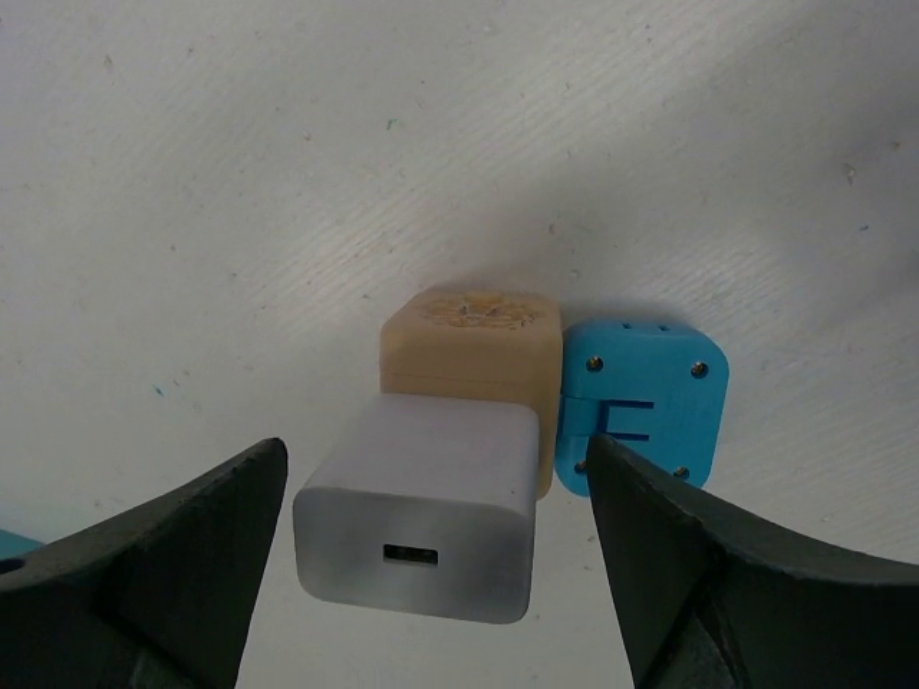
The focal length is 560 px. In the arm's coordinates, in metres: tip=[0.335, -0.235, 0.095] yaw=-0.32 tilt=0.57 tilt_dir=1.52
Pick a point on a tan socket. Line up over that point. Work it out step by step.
Tan socket: pixel (474, 345)
Where the gripper would land: (437, 441)
Error right in the image ~ 0.005 m
Error up in the image ~ 0.019 m
Image right, in the arm's axes = (cos(yaw), sin(yaw)) = (cos(-0.32), sin(-0.32)) = (0.949, -0.315)
Image up, in the arm's axes = (-sin(yaw), cos(yaw)) = (0.315, 0.949)
Move = error right * image right + error up * image up = 0.005 * (0.949, -0.315) + 0.019 * (0.315, 0.949) = (0.011, 0.016) m
Goal = tip + move = (0.335, -0.235) + (0.011, 0.016) = (0.346, -0.219) m
Distance to move = sqrt(0.011**2 + 0.016**2) = 0.019 m
Lined up already (within 0.02 m)? 0.019 < 0.02, so yes
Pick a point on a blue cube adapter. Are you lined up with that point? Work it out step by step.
Blue cube adapter: pixel (642, 383)
Where the gripper would land: (437, 441)
Error right in the image ~ 0.060 m
Error up in the image ~ 0.000 m
Image right, in the arm's axes = (cos(yaw), sin(yaw)) = (cos(-0.32), sin(-0.32)) = (0.949, -0.315)
Image up, in the arm's axes = (-sin(yaw), cos(yaw)) = (0.315, 0.949)
Move = error right * image right + error up * image up = 0.060 * (0.949, -0.315) + 0.000 * (0.315, 0.949) = (0.057, -0.019) m
Goal = tip + move = (0.335, -0.235) + (0.057, -0.019) = (0.392, -0.254) m
Distance to move = sqrt(0.057**2 + (-0.019)**2) = 0.060 m
Lined up (within 0.02 m)? 0.060 >= 0.02, so no
